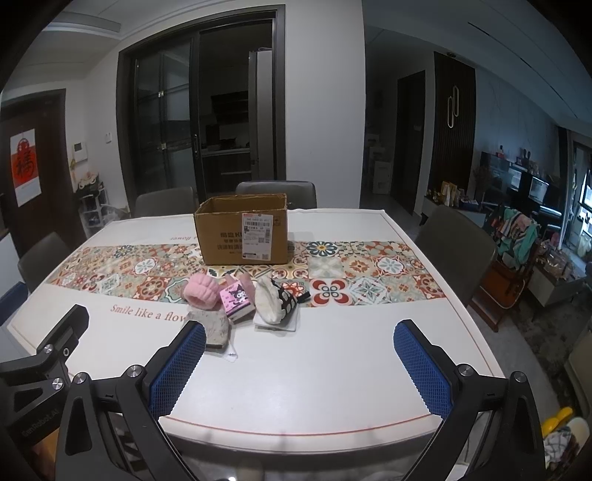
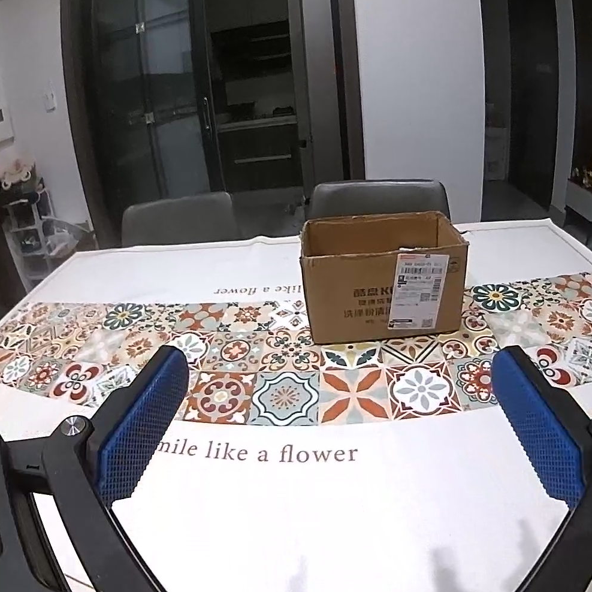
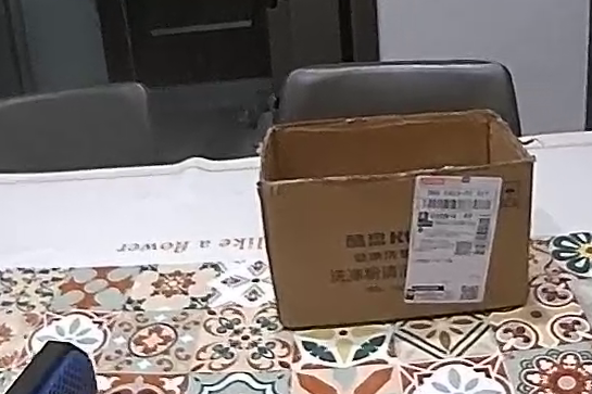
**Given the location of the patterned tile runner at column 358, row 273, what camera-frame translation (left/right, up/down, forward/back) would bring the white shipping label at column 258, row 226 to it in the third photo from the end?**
Right: 24.7 centimetres / down: 11.4 centimetres / forward: 2.7 centimetres

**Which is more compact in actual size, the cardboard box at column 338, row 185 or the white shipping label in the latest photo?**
The white shipping label

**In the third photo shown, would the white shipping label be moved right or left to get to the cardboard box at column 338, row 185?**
Left

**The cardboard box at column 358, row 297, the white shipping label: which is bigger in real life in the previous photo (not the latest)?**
The cardboard box

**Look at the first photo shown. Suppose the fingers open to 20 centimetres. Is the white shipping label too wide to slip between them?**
No

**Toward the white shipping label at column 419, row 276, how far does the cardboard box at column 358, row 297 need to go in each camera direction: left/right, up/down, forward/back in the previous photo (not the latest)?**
Right: 8.2 centimetres / up: 3.1 centimetres / back: 1.2 centimetres

